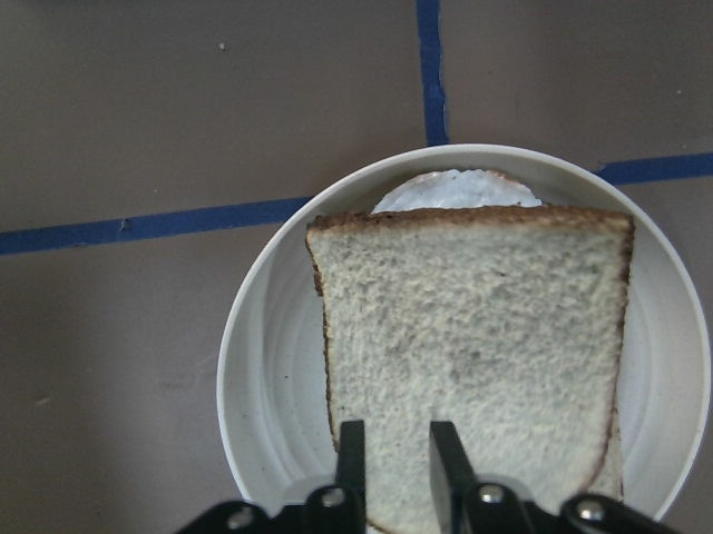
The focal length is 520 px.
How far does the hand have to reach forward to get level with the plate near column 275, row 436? 6 cm
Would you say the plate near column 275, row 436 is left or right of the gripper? left
